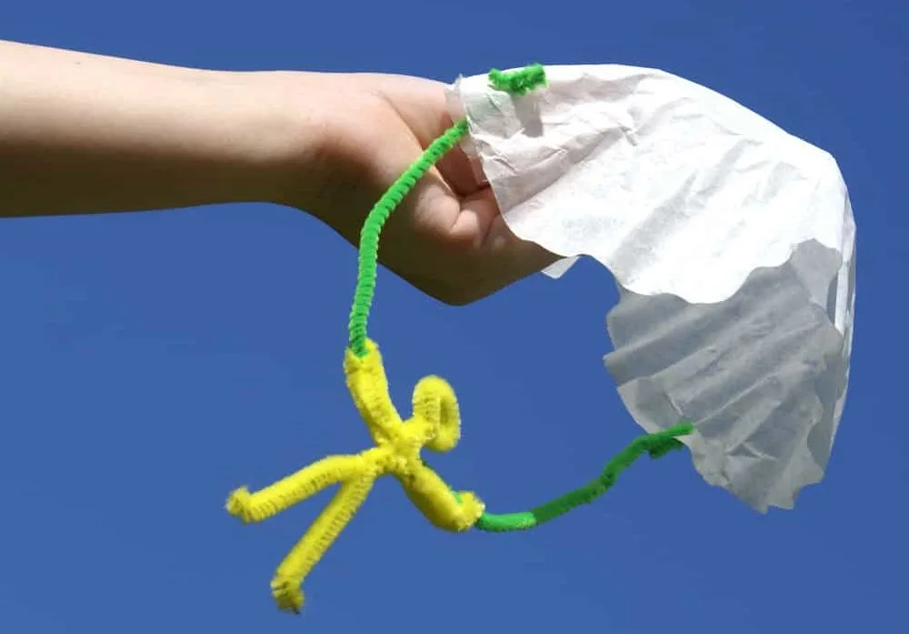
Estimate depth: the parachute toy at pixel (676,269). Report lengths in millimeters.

681 mm

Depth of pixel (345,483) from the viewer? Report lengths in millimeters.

639 mm

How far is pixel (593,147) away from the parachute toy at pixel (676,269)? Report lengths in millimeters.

57 mm

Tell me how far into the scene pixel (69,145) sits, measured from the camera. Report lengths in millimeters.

634 mm

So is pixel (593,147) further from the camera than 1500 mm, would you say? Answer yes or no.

No

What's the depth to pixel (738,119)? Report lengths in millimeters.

713 mm

